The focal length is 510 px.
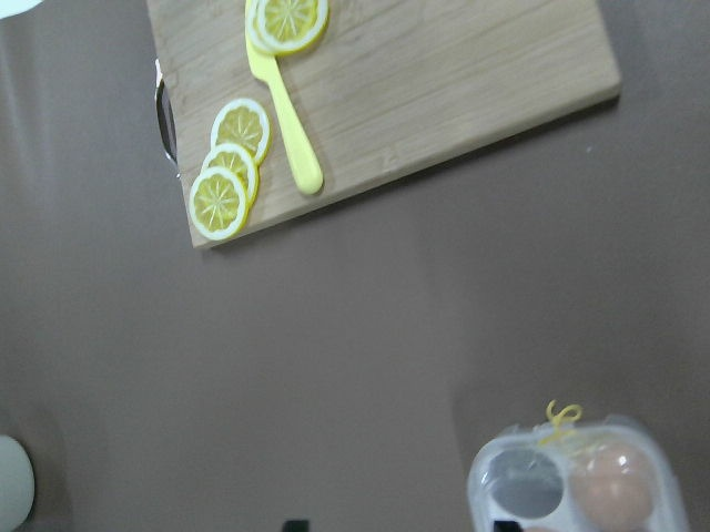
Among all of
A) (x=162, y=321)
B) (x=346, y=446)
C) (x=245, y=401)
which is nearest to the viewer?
(x=346, y=446)

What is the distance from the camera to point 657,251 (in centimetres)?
30.2

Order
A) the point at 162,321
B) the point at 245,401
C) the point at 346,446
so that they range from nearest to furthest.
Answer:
1. the point at 346,446
2. the point at 245,401
3. the point at 162,321

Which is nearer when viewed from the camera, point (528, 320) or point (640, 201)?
point (640, 201)

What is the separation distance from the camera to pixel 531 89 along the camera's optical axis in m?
0.32

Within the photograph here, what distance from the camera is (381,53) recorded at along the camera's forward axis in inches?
14.36

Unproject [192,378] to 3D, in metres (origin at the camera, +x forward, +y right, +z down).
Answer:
(0.459, -0.147, 0.102)

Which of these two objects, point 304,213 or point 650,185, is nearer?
point 650,185

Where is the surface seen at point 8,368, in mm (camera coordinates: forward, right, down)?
(580, -395, 118)

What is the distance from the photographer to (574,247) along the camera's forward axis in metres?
0.32

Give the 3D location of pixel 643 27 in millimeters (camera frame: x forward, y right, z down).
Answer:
(308, 173, -143)

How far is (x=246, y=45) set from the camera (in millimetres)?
406

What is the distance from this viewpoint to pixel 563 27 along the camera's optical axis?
312 mm

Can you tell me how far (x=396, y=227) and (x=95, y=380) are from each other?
35.4 cm

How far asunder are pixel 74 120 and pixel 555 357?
51.9 cm

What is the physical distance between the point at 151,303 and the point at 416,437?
0.910ft

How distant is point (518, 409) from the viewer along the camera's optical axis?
0.34 metres

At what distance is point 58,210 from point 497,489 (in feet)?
1.67

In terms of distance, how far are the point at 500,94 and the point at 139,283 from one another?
36.4 centimetres

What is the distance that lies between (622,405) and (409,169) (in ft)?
0.66

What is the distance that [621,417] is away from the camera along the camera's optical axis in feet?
1.01

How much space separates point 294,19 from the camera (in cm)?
38.9

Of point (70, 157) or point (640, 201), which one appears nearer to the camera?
point (640, 201)
